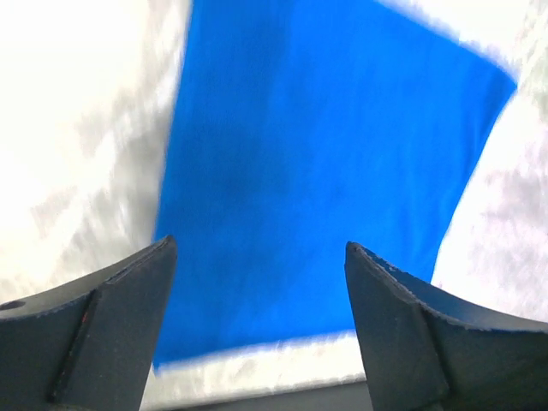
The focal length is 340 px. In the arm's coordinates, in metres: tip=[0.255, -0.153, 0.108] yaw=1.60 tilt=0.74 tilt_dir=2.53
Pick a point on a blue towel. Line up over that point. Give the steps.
Blue towel: pixel (334, 122)
Spot straight below the gripper: (198, 194)
Error right in the picture ≈ 0.107 m
Error up in the picture ≈ 0.048 m
Picture right, in the arm's axes = (cos(yaw), sin(yaw)) = (cos(1.60), sin(1.60)) = (-0.029, 1.000)
Picture up, in the arm's axes = (-sin(yaw), cos(yaw)) = (-1.000, -0.029)
Move = error right * picture right + error up * picture up = 0.107 * (-0.029, 1.000) + 0.048 * (-1.000, -0.029) = (-0.051, 0.106) m
Goal = tip + move = (0.255, -0.153) + (-0.051, 0.106) = (0.204, -0.047) m
Distance to move = sqrt((-0.051)^2 + 0.106^2) = 0.118 m
Already lined up (within 0.02 m)? 0.118 >= 0.02, so no
